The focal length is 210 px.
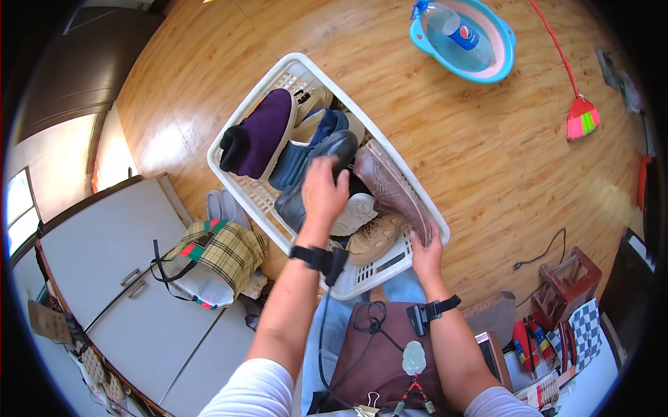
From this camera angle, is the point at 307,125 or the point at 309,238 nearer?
the point at 309,238

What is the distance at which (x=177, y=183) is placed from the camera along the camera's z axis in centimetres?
87.9

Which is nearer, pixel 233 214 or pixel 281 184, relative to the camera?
pixel 281 184

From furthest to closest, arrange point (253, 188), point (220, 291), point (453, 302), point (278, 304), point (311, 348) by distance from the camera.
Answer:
point (220, 291)
point (253, 188)
point (311, 348)
point (453, 302)
point (278, 304)

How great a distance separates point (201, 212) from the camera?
909 millimetres

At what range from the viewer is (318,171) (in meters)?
0.363

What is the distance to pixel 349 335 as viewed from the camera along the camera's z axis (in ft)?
1.532

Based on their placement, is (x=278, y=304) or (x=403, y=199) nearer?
(x=278, y=304)

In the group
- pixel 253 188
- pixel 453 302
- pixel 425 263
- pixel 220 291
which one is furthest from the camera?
pixel 220 291

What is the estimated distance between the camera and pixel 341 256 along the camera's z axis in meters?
0.360

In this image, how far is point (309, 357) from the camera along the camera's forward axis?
17.23 inches

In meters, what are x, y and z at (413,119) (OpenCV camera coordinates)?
(0.264, -0.302, 0.633)

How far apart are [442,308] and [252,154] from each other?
51.4cm

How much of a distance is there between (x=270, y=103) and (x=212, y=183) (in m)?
0.595

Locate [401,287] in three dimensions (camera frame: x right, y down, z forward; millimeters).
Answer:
(208, 242, 617)

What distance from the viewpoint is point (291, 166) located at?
20.10 inches

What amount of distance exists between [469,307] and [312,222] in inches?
38.44

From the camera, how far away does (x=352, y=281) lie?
59.6 cm

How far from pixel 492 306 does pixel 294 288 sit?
3.153ft

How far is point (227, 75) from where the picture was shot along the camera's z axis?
0.650 m

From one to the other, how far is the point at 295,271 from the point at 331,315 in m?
0.367

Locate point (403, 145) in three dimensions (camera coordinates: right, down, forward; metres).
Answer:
(0.233, -0.219, 0.675)

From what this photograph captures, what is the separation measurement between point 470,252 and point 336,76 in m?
0.870
